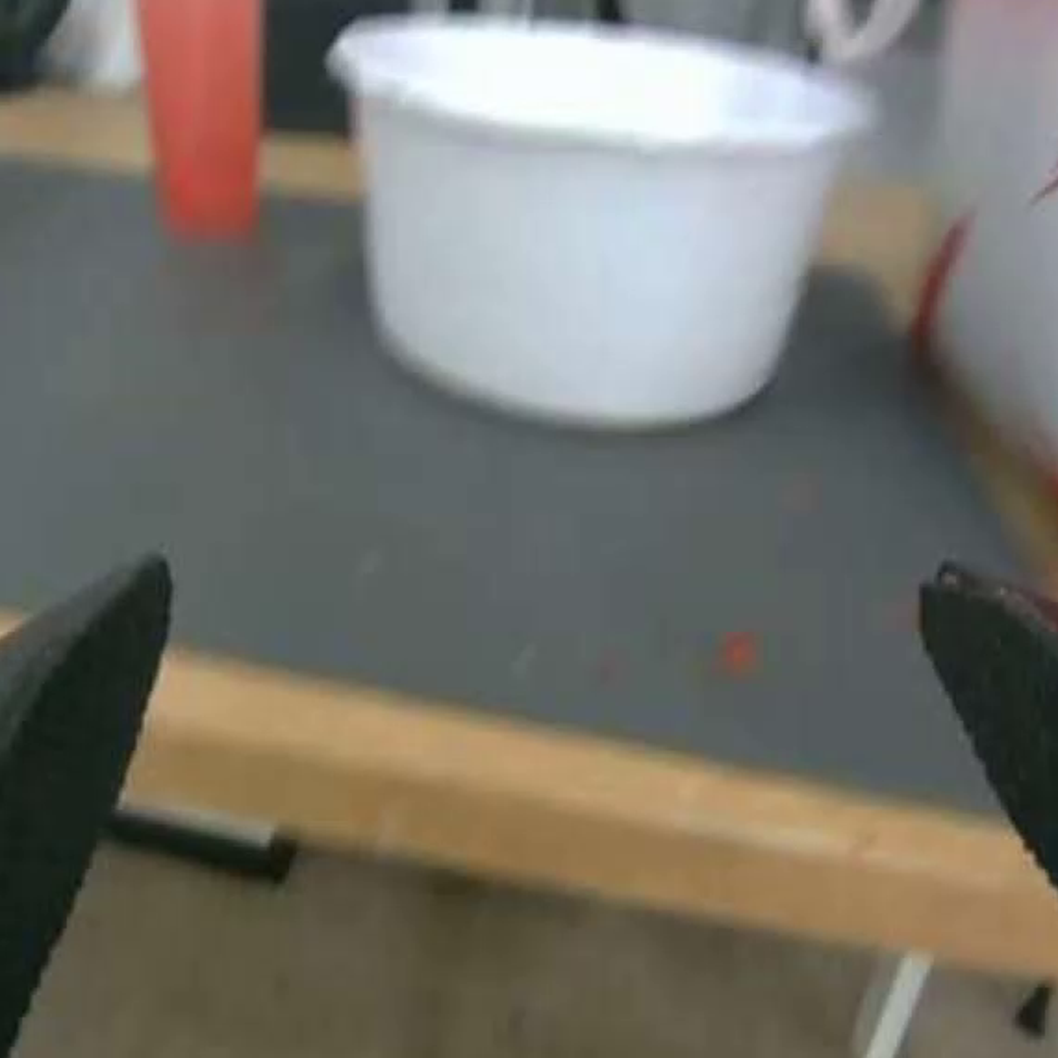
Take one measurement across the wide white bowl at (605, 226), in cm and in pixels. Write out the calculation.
True span ≈ 17.7 cm
Opposite edges: (367, 204), (811, 246)
Span in the image = √((811 - 367)² + (246 - 204)²) = 446 px
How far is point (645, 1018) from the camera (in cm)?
115.6
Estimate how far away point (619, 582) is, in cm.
27.5
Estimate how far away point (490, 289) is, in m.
0.34
